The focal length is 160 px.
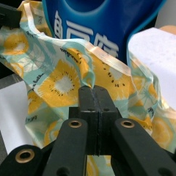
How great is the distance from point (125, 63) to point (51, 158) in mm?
93

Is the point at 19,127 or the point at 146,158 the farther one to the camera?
the point at 19,127

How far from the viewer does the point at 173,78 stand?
1.086 feet

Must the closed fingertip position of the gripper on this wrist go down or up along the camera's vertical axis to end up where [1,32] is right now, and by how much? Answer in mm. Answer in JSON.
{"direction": "up", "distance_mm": 81}

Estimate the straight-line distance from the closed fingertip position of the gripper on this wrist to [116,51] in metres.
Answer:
0.04

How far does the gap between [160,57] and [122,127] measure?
36.5 centimetres

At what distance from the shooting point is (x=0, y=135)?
103.0cm

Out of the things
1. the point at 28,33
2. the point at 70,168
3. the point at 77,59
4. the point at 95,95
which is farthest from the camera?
the point at 28,33

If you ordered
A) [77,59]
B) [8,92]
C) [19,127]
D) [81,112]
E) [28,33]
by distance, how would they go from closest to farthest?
1. [81,112]
2. [77,59]
3. [28,33]
4. [19,127]
5. [8,92]

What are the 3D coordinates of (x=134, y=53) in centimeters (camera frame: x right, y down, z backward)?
(11.6, -8.8, -40.8)

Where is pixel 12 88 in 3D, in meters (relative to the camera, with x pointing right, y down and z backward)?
(-0.164, 0.001, -0.333)

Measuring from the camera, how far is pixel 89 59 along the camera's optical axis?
0.12 m

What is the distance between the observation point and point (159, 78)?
0.33 meters

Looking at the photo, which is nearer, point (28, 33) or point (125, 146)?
point (125, 146)

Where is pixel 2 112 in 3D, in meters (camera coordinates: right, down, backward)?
(-0.160, 0.046, -0.286)

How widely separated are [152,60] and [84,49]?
11.83 inches

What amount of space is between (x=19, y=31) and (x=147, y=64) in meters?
0.28

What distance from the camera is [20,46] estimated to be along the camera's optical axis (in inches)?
7.84

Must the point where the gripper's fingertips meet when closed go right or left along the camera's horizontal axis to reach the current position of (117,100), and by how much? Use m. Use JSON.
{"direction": "right", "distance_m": 0.021}

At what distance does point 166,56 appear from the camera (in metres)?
0.39

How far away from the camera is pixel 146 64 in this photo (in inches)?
14.54

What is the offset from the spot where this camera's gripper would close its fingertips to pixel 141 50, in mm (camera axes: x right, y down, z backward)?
(135, -103, -303)

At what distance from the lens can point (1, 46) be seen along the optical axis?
0.681ft

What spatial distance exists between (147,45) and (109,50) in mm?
342

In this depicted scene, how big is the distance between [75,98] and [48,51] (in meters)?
0.06

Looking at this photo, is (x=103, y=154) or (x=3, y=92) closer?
(x=103, y=154)

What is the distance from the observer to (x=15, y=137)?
0.25 m
